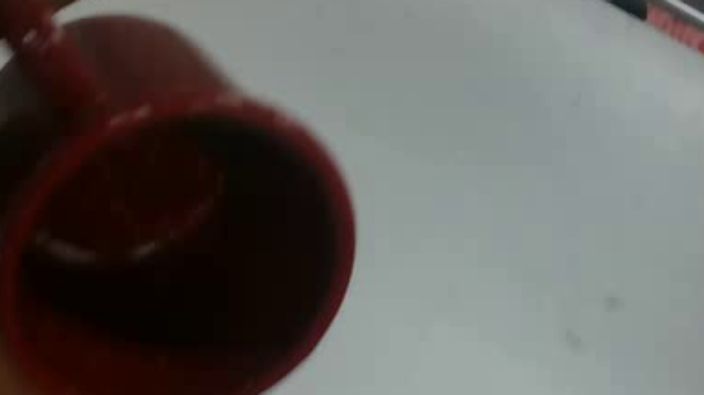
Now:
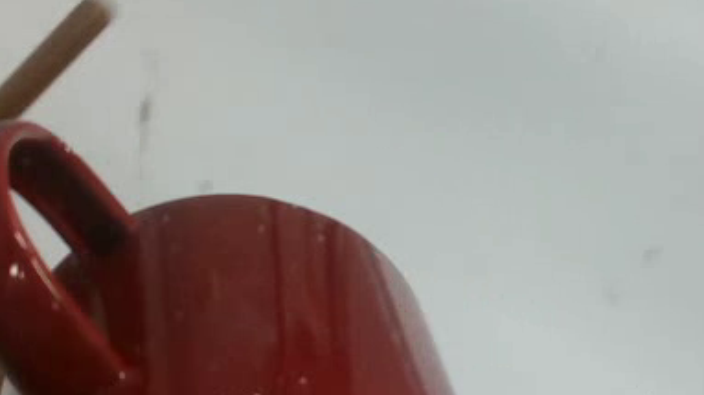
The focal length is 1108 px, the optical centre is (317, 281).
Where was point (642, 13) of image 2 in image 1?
[619, 67]
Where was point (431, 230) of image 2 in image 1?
[399, 246]
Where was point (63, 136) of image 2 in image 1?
hidden
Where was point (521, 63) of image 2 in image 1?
[500, 97]
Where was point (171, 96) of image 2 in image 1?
hidden
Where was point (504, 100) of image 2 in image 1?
[481, 130]
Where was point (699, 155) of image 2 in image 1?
[665, 208]
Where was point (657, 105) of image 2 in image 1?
[628, 156]
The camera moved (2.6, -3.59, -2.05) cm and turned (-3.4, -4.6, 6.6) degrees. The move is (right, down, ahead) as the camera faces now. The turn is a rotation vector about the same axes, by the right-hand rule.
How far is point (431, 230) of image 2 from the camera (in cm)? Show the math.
Same point in image 1: (399, 246)
Lens distortion: small
With the camera's turn undone = (399, 246) rotated by (3.4, 4.6, -6.6) degrees = (481, 165)
Disparity in y = 165 − 230 = -65 px
Pixels from centre = 165 − 281 = -116 px
Depth = (focal length × move down − pixels from centre × move ahead) / disparity = (1108 × (-3.59) − (-116) × (-2.05)) / (-65) = (-3977.72 − 237.8) / (-65) = -4215.52 / (-65) = 64.9 cm
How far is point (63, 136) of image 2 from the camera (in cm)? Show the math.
Same point in image 1: hidden, so can't triangulate
Depth by eye ≈ 63.7 cm
